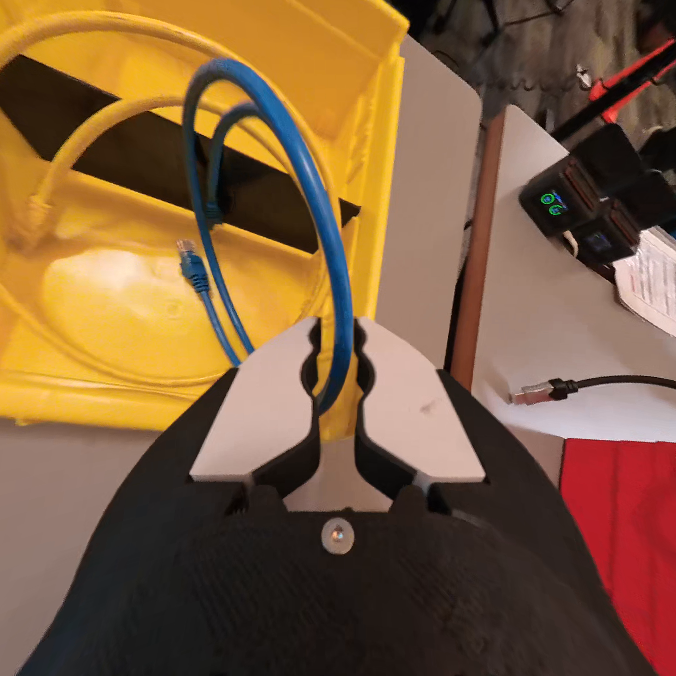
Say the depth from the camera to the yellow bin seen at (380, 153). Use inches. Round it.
7 inches.
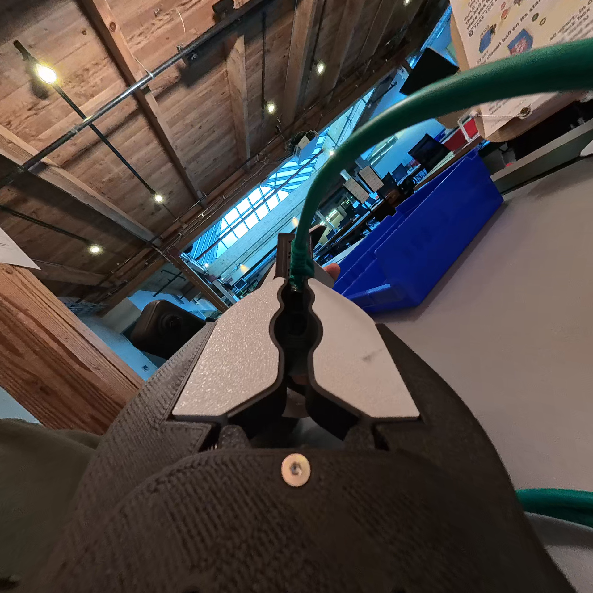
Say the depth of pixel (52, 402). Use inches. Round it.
26 inches.
